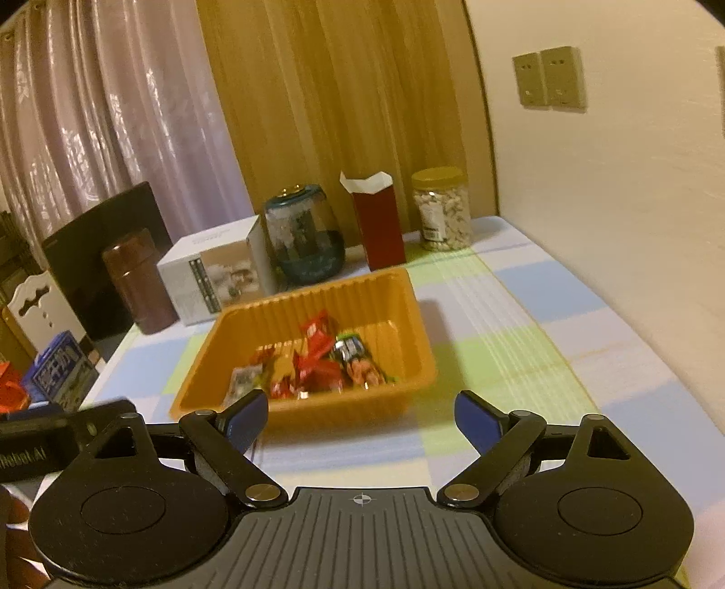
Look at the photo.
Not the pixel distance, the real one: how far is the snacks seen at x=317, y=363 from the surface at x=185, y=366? Around 26 centimeters.
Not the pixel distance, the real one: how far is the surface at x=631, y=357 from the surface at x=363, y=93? Around 61 centimeters.
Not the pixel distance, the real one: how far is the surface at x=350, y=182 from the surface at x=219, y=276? Around 28 centimeters.
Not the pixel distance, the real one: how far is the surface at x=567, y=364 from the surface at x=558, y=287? Around 16 centimeters.
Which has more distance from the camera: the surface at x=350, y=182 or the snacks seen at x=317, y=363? The surface at x=350, y=182.
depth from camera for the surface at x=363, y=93 Around 54 centimeters.
